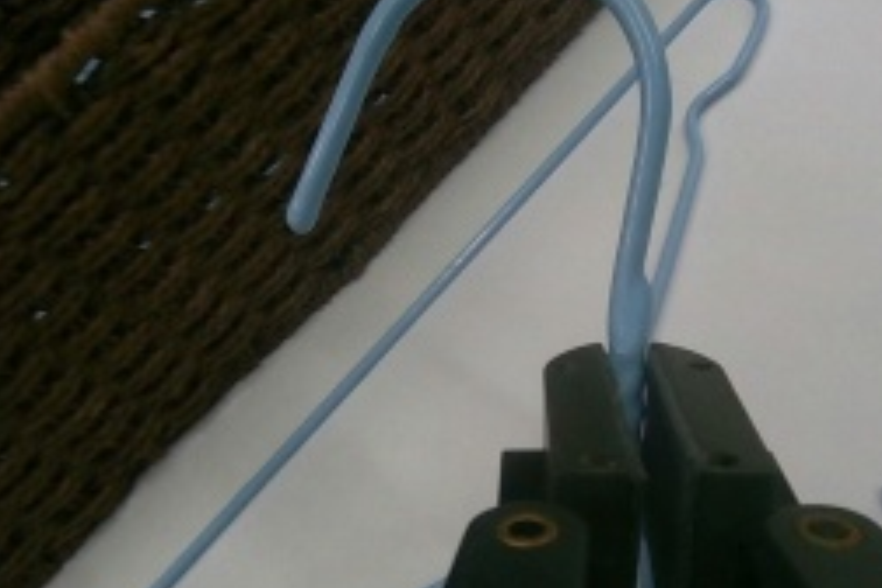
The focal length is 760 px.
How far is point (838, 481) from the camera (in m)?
0.199
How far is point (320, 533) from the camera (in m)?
0.246
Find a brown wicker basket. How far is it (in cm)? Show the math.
Location: (75, 278)
Edge pixels: (2, 103), (257, 358)
Apparent span = sqrt((257 - 2)^2 + (358 - 103)^2) = 361 px
Real span ≈ 11.2 cm
Distance from the camera = focal length * real span / apparent span = 760 * 11.2 / 361 = 23.6 cm
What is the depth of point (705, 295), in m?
0.238
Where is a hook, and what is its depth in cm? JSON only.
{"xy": [390, 19], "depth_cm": 13.2}
